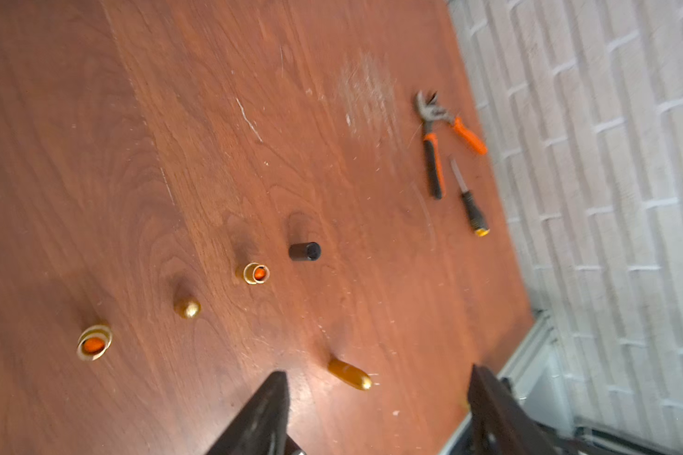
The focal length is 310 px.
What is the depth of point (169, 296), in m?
0.303
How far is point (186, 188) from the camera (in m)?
0.324
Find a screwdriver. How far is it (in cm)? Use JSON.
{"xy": [474, 215], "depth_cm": 61.0}
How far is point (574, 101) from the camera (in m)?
0.591
